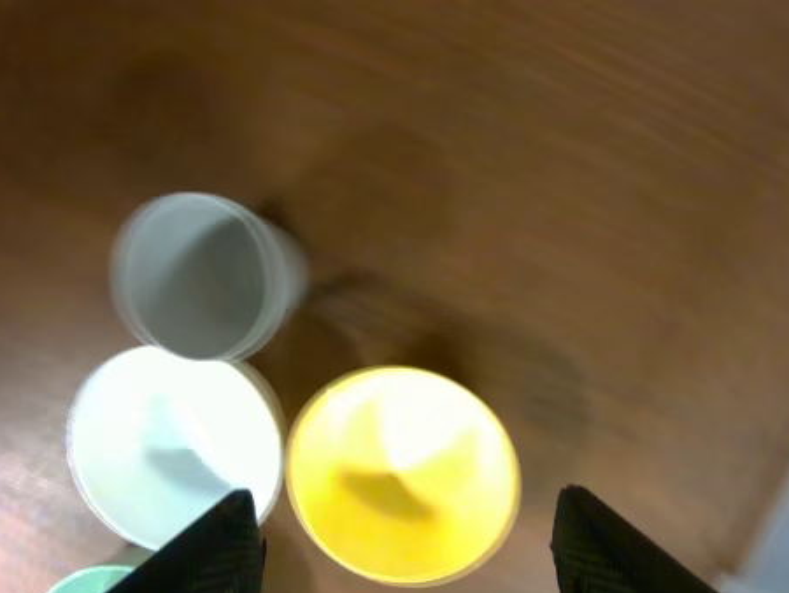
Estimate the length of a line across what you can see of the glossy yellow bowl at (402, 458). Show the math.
Physical span ≈ 12.5 cm
Edge pixels: (288, 476), (519, 476)
Apparent span = 519 - 288 = 231 px
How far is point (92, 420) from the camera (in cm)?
33.3
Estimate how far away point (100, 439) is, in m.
0.340
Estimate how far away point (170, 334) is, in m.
0.276
